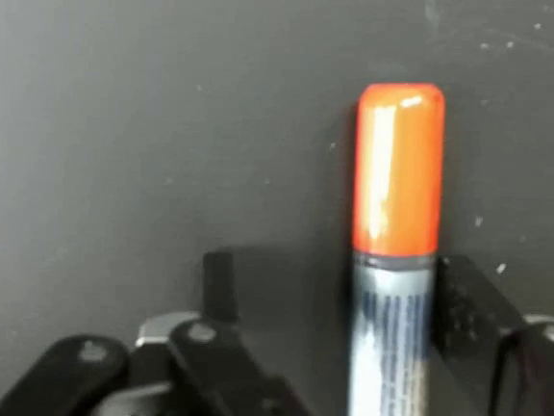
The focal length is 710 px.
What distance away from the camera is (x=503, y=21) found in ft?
0.539

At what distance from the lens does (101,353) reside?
0.374ft

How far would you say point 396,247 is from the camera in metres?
0.154

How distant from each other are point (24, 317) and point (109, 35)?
0.232ft

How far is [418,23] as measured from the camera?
0.162m

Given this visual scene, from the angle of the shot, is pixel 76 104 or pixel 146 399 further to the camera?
pixel 76 104

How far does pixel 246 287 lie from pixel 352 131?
4.5 centimetres

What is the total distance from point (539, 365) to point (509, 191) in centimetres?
6.5

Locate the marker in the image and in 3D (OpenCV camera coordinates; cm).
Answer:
(394, 302), at (2.6, 2.1, 15.8)

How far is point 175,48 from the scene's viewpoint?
15.8 centimetres

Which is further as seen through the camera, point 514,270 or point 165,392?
point 514,270

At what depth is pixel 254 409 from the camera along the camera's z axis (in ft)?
0.315

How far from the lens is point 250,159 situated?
0.165 meters

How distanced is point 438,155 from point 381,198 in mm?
15

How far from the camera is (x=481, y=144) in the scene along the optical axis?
0.169m

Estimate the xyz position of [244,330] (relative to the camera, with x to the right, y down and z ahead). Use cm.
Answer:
(-0.8, 3.0, 17.3)

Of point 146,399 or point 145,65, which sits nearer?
point 146,399

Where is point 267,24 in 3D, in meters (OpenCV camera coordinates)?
(-0.002, -0.041, 0.159)
